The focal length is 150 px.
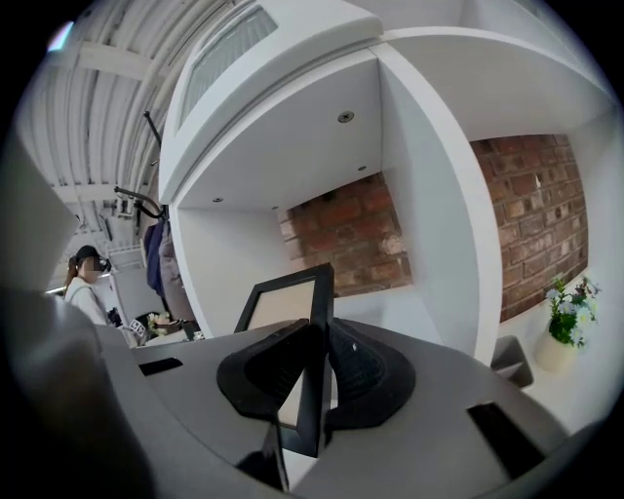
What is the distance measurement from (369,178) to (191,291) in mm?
406

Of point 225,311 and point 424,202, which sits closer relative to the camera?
point 424,202

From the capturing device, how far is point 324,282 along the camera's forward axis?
0.136 metres

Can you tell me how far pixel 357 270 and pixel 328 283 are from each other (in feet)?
0.852

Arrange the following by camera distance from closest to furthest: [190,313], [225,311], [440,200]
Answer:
[440,200] < [225,311] < [190,313]

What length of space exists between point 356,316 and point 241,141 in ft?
0.879

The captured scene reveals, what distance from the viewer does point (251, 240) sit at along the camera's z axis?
256 millimetres

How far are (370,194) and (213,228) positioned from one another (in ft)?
1.097

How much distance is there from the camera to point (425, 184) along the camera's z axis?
8.5 centimetres

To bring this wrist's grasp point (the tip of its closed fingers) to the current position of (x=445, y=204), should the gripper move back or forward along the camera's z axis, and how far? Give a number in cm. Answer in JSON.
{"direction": "back", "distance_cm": 3.9}

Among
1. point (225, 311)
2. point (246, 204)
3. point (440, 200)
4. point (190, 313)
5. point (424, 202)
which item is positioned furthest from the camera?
point (190, 313)

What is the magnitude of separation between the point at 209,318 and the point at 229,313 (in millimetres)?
31

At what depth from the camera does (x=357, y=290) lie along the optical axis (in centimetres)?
38.4

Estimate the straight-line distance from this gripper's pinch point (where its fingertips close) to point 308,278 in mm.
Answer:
46

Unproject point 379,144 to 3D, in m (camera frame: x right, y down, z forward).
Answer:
(0.077, -0.131, 0.155)

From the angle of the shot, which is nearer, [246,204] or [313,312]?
[313,312]

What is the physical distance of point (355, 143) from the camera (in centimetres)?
14.5

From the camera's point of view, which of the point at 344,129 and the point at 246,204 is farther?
the point at 246,204

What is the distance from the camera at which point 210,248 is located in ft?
0.595

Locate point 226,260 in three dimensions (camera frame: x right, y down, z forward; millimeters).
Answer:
(-139, 18, 202)

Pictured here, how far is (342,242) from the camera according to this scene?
37.9 centimetres

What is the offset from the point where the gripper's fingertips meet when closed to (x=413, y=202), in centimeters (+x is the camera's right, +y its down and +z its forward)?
(10.0, -9.9, 2.0)

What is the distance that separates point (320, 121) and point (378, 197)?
27.0 cm

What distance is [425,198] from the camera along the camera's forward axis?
0.094 m

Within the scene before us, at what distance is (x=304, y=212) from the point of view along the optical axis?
407 mm

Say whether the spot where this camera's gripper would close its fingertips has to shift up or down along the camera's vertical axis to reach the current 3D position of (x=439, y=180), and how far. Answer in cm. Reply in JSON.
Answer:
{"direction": "up", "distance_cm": 9.1}

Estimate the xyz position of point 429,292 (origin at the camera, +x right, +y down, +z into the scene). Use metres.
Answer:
(0.131, 0.052, 0.146)
